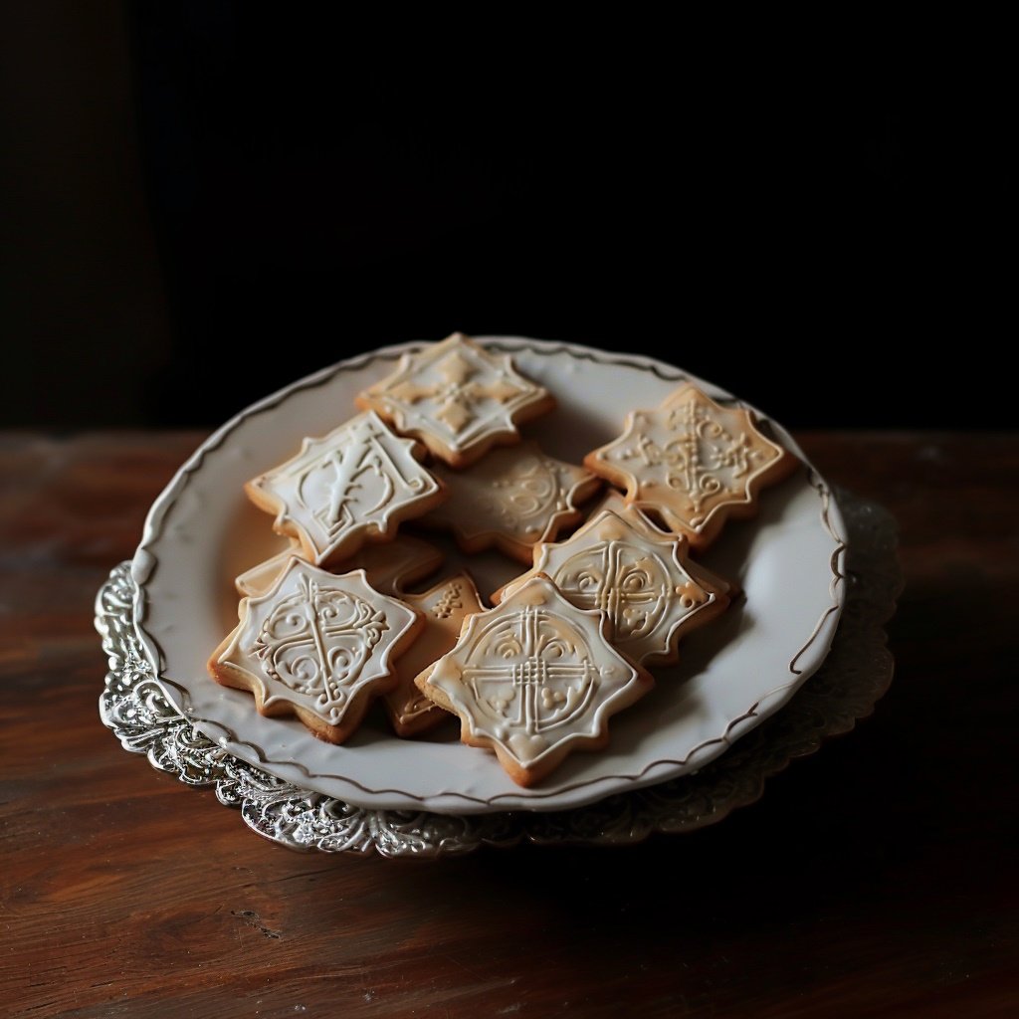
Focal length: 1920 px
**Question:** quick q: the ornate silver tray farther from cam than the surface at (453, 508)?
**Answer:** nope

**Question:** quick q: the surface at (545, 396) farther from cam than the white ceramic plate?
**Answer:** yep

**Question:** Need depth of the decorated sugar cookie at (629, 585) from the camera.
**Answer:** 69.4cm

**Question:** Length of the straight line joining the surface at (545, 396) and the ornate silver tray at (591, 821)?
**Answer:** 20.7cm

